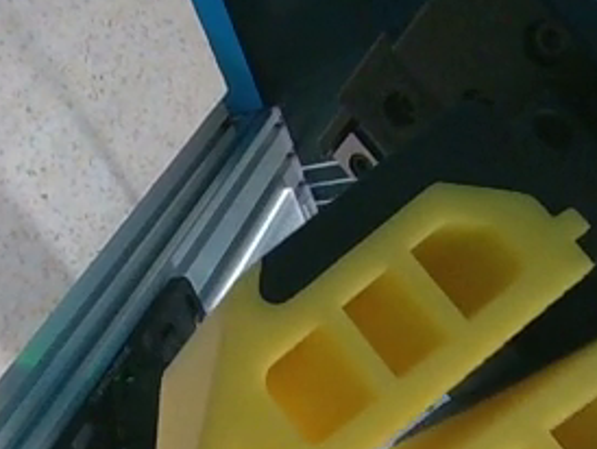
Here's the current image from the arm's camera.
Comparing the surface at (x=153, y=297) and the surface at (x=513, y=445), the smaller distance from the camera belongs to the surface at (x=513, y=445).
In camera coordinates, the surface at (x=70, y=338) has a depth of 47.2 cm.
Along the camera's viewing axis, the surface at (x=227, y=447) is 9.5 cm out.
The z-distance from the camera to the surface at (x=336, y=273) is 10.3 cm.
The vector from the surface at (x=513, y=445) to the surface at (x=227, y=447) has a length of 3.4 cm.
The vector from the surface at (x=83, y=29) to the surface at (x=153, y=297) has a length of 17.4 cm.
